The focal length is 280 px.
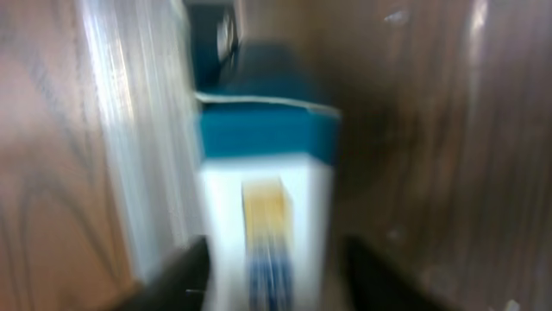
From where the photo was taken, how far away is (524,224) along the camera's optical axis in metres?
0.159

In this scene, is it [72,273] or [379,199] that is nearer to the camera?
[379,199]

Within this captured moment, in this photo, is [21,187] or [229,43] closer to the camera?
[229,43]

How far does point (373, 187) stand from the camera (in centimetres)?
16.5

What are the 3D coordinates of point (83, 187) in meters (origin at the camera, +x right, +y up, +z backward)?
(-0.129, -0.022, -0.188)

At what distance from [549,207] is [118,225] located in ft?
0.869

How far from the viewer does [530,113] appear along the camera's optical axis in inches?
5.72

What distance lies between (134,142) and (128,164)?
0.015m

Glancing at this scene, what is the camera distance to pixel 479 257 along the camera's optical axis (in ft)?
0.549

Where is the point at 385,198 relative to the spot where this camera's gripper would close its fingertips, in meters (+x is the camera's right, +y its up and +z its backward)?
(0.067, 0.009, -0.070)

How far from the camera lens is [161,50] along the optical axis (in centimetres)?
16.0

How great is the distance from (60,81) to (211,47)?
3.92 inches

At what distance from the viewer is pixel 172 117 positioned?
0.554ft

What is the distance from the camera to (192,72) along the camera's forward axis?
6.35 inches

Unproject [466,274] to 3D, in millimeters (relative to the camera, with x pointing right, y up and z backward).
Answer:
(119, -74, -171)

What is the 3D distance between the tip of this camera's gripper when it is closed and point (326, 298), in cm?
11.6

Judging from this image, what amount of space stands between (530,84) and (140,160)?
22.3 centimetres

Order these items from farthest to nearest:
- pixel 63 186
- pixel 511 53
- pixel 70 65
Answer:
1. pixel 63 186
2. pixel 70 65
3. pixel 511 53

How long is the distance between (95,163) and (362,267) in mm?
181

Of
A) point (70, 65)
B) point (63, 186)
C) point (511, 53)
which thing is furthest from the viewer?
point (63, 186)

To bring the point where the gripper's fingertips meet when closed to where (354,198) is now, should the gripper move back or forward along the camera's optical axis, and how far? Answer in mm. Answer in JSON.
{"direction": "forward", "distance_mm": 73}

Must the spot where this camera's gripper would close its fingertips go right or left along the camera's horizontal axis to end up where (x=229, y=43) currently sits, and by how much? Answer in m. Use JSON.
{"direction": "left", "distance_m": 0.024}

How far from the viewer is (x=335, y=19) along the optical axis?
14.6cm

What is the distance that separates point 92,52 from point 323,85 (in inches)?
5.42

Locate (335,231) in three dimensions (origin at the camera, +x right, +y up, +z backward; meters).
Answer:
(0.038, -0.048, -0.174)

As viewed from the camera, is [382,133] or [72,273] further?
[72,273]

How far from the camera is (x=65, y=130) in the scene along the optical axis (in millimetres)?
179
